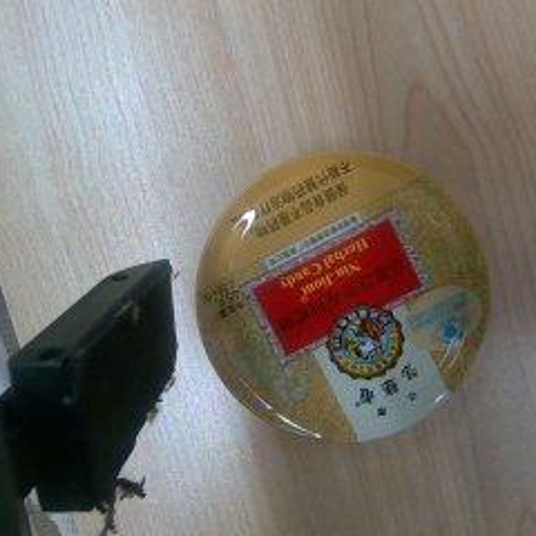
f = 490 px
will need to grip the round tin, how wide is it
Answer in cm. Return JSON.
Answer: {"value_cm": 6.9}
